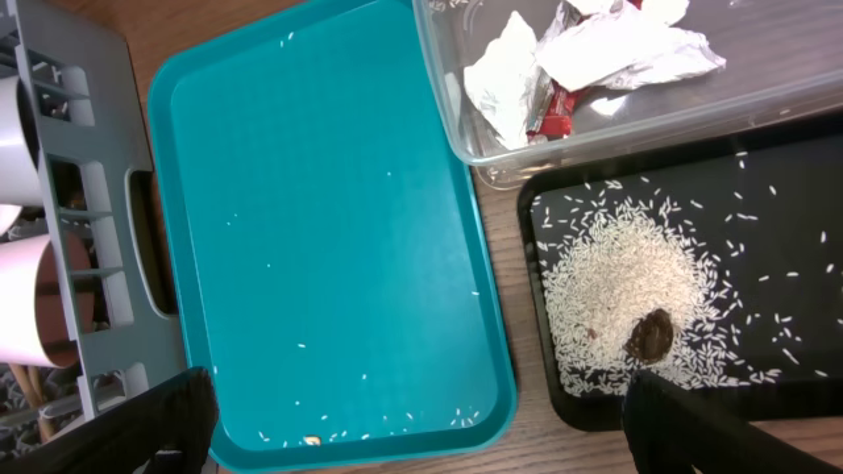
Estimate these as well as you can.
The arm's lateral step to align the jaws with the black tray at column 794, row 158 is 266 mm to the right.
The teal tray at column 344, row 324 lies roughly 302 mm from the fingertips.
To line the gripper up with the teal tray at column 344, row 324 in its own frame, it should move 68 mm to the left and 162 mm down.
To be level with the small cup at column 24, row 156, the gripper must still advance 264 mm.
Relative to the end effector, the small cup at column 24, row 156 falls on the left.
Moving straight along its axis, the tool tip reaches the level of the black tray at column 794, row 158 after 226 mm.
